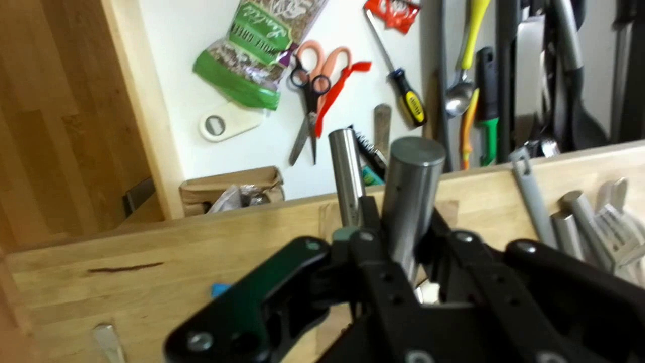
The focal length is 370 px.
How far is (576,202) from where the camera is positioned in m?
0.44

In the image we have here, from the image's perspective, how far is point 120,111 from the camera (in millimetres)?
1263

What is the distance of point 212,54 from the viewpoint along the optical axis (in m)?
0.51

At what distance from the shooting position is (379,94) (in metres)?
0.58

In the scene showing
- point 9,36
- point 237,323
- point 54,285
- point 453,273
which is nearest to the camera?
point 237,323

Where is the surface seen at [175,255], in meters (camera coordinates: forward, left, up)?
(0.428, 0.173, -0.085)

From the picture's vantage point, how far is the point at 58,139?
1.27 m

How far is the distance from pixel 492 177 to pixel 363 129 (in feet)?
0.74

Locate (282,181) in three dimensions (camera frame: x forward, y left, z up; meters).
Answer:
(0.576, 0.066, 0.001)

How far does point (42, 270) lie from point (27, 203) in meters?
1.17

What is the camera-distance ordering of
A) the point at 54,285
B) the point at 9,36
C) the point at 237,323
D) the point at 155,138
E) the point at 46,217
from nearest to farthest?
the point at 237,323
the point at 54,285
the point at 155,138
the point at 9,36
the point at 46,217

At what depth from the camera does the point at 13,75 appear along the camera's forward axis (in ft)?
3.91

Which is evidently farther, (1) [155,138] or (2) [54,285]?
(1) [155,138]

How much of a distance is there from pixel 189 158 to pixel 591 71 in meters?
0.67

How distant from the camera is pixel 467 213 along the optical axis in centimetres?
44.9

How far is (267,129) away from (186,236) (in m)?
0.23

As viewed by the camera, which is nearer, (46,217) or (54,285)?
(54,285)

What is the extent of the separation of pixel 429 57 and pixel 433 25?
0.04 meters

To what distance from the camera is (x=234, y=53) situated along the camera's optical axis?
49.6cm

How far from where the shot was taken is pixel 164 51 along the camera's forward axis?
1.742 ft

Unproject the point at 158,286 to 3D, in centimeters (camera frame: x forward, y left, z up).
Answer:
(43.7, 19.6, -12.3)

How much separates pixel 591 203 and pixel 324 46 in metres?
0.41

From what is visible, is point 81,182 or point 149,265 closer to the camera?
point 149,265
